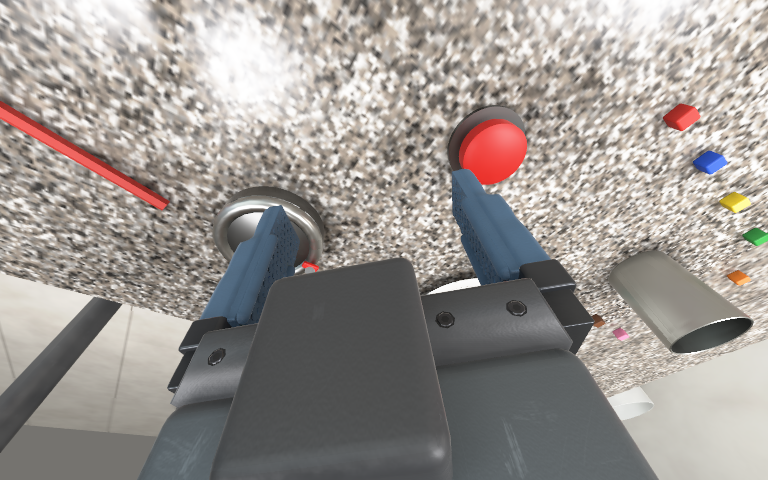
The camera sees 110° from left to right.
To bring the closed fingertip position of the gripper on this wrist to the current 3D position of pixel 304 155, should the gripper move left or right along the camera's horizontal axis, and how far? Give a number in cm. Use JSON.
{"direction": "left", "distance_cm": 6.7}

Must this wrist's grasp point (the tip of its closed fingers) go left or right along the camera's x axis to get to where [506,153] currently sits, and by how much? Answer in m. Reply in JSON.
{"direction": "right", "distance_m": 0.115}

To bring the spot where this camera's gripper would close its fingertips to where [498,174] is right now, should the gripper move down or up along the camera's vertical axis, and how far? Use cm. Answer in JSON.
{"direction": "up", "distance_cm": 4.2}

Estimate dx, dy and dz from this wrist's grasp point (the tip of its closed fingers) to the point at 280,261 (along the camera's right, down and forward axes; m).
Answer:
(-0.044, 0.029, -0.021)

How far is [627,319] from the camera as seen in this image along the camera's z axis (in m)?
0.486

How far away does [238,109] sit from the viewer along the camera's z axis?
0.225 m

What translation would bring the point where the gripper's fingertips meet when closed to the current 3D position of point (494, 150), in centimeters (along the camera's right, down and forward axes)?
(10.3, -5.9, 7.4)

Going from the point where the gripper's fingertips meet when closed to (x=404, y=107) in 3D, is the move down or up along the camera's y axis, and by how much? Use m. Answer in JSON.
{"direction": "up", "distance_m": 0.096}

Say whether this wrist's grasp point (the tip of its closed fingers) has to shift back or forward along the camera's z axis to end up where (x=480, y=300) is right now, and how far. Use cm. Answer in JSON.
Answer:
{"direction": "back", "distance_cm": 8.7}

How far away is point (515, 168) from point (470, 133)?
0.174 feet

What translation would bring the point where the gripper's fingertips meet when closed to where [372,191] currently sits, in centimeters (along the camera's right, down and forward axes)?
(-0.4, -3.3, 12.6)

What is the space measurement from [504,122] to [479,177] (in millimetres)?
48

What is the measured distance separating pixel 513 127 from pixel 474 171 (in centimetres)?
4.5

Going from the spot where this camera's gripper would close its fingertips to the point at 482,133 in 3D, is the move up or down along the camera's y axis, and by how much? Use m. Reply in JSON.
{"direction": "up", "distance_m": 0.071}

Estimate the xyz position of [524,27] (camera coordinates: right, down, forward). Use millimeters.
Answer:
(106, -160, 202)

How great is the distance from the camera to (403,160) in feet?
0.863

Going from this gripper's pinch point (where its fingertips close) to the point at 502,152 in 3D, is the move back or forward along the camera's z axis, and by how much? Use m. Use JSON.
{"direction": "forward", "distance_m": 0.076}

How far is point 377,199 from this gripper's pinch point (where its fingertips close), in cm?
13.5

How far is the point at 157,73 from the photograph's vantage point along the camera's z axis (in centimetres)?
20.5

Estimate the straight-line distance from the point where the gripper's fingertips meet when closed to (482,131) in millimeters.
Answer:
133
